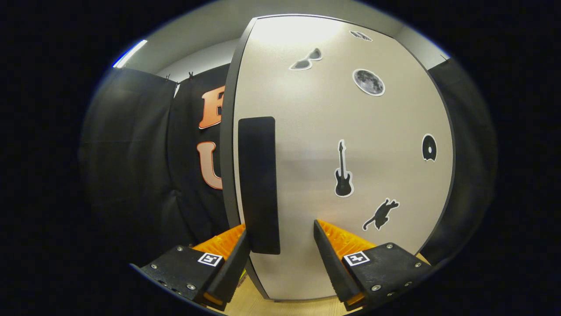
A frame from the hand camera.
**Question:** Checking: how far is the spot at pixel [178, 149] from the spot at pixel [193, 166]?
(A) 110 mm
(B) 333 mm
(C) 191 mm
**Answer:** A

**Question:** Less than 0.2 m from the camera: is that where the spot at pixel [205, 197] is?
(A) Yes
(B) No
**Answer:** B

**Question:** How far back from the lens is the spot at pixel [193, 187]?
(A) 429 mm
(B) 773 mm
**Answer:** A

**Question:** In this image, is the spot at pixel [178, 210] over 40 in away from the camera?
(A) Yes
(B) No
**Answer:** B

